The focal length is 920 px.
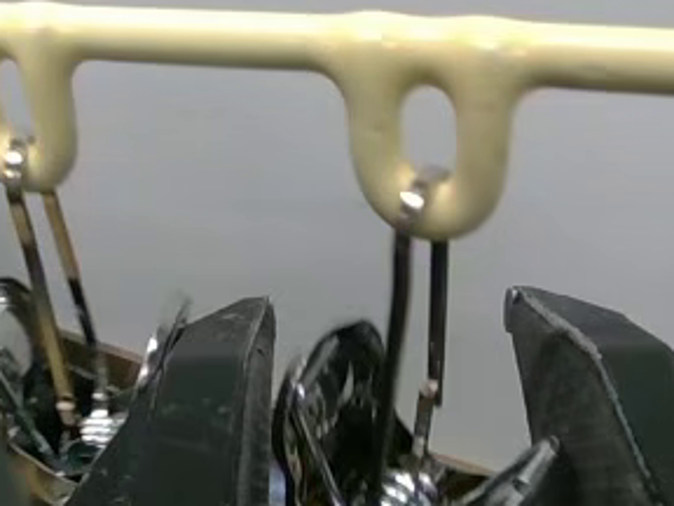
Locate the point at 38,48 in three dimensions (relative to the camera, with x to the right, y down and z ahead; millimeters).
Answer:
(-44, -30, 133)

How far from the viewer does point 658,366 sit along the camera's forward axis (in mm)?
81

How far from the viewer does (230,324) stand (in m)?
0.089

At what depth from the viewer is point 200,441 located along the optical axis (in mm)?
71

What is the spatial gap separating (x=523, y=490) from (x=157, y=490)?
0.043 meters

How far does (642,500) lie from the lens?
0.069 m

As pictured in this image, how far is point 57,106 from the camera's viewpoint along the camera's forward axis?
13.8 cm

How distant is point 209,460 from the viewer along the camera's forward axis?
70 mm

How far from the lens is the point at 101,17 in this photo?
13.2 cm

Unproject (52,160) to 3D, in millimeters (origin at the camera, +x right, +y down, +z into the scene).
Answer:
(-45, -15, 143)

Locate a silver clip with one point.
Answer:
[413,474]

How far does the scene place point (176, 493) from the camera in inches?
2.63
